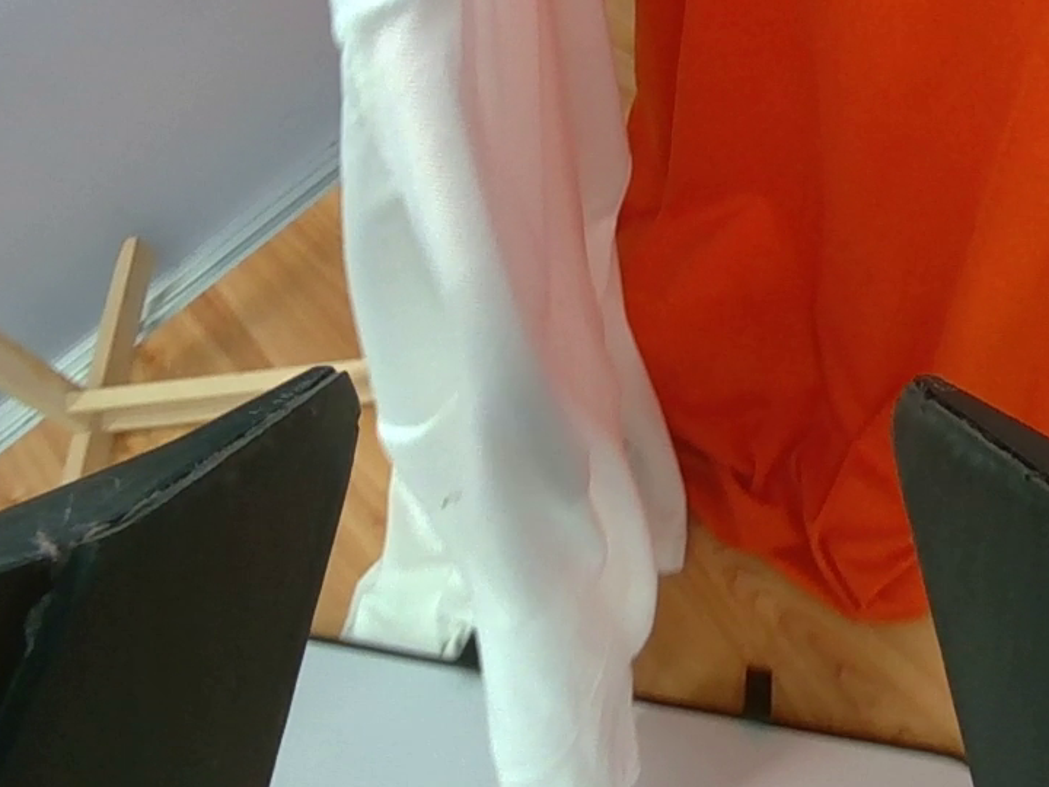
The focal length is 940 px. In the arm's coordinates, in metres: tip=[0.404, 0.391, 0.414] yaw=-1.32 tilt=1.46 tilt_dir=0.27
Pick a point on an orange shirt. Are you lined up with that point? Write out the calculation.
Orange shirt: at (1016, 95)
Going straight down, the gripper lands at: (707, 731)
Offset right in the image ~ 0.109 m
Offset up in the image ~ 0.133 m
Image right, in the arm's axes = (cos(yaw), sin(yaw)) = (cos(-1.32), sin(-1.32)) = (0.248, -0.969)
Image up, in the arm's axes = (-sin(yaw), cos(yaw)) = (0.969, 0.248)
Move = offset right * image right + offset up * image up = 0.109 * (0.248, -0.969) + 0.133 * (0.969, 0.248) = (0.156, -0.073) m
Target = tip + move = (0.404, 0.391) + (0.156, -0.073) = (0.560, 0.318) m
Distance to move = sqrt(0.156**2 + (-0.073)**2) = 0.172 m
Lined up (within 0.02 m)? 0.172 >= 0.02, so no
